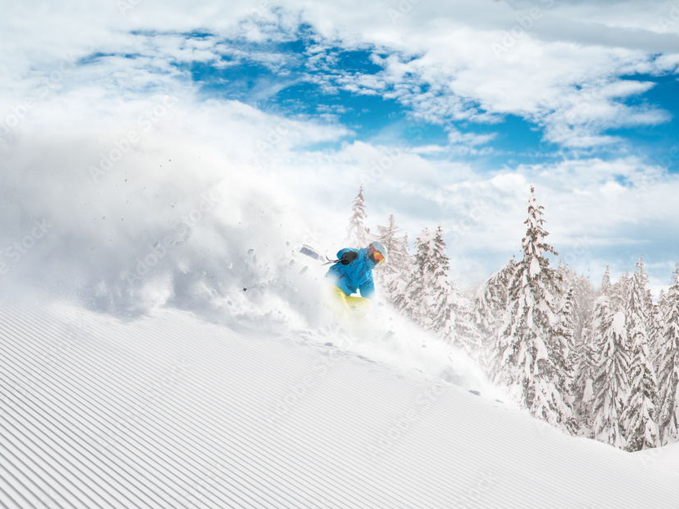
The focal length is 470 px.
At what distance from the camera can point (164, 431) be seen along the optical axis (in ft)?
23.8

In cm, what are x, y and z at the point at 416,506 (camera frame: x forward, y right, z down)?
(691, 116, 376)

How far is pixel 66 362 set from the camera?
8.54 meters

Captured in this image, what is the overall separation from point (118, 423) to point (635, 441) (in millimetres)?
27399

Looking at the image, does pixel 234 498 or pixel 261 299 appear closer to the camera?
pixel 234 498

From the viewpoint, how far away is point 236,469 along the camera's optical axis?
6.80 meters

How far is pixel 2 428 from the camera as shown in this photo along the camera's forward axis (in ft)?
20.4

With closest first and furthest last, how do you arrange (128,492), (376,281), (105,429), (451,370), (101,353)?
1. (128,492)
2. (105,429)
3. (101,353)
4. (451,370)
5. (376,281)

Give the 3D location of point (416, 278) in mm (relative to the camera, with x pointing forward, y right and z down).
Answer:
(28020, 4643, 1492)

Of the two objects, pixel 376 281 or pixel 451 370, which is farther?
pixel 376 281

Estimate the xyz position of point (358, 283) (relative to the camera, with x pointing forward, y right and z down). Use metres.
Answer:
(12.12, 0.49, 0.77)

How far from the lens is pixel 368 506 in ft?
22.0

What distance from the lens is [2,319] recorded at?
9636 millimetres

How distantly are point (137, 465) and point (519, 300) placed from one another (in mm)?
17219

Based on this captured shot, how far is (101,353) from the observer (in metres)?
9.26

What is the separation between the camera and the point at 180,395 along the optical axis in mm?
8508

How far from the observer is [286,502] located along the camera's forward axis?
20.8 ft

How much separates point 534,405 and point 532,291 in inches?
187

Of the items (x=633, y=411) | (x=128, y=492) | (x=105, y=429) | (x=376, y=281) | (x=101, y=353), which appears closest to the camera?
(x=128, y=492)

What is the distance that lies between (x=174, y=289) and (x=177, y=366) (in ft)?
15.4

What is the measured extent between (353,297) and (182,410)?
5.55 metres

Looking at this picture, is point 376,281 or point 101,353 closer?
point 101,353

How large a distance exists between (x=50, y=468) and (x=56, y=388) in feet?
7.17
